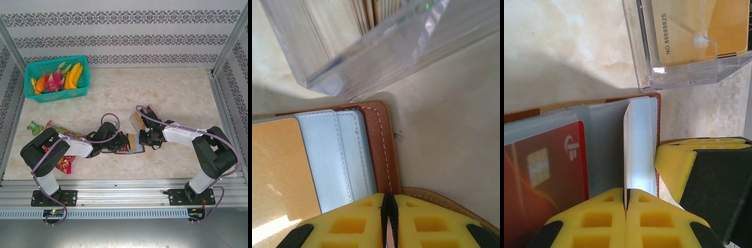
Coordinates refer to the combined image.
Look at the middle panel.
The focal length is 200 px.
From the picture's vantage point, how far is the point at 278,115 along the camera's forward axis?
0.362ft

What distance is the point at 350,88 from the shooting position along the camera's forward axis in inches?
3.54

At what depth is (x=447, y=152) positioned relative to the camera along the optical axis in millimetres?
82

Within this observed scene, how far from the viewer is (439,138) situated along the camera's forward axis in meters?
0.082

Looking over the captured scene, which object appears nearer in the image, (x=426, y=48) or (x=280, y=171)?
(x=426, y=48)

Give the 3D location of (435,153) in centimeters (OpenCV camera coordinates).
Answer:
(2.5, 1.2, 8.4)

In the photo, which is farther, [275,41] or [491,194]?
[275,41]

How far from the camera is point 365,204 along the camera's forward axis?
0.078 m

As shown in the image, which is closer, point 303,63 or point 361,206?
point 361,206

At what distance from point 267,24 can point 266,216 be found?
0.307ft

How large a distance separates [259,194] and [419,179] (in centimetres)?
7.6

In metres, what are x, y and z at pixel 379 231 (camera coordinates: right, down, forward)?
(0.001, 0.033, 0.062)

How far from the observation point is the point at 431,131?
8.2 cm

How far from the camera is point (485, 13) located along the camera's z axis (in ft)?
0.220

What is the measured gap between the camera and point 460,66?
73mm

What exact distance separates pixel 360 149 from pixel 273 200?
52 millimetres

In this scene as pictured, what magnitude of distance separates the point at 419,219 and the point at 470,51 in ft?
0.204
